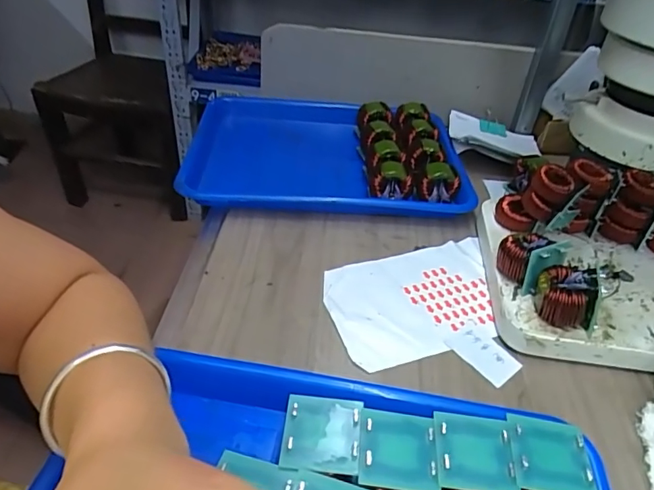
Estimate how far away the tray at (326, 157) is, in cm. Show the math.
Edges: (175, 178), (476, 191)
Physical size ~ 38.0 cm
Size in the image = sqrt((476 - 175)**2 + (191 - 178)**2) = 301 px
Focal length ~ 480 px
Depth = focal length * physical size / size in the image = 480 * 38.0 / 301 = 60.6 cm
